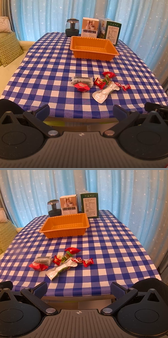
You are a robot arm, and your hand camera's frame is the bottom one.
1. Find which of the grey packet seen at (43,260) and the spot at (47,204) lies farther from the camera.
Looks like the spot at (47,204).
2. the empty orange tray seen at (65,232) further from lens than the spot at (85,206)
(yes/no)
no
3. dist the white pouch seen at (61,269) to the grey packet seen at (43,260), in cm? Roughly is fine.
approx 10 cm
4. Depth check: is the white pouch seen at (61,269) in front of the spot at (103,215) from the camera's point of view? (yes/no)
yes
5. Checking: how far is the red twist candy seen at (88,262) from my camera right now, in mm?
I'd estimate 354 mm.
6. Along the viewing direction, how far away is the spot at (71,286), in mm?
It's 295 mm away.
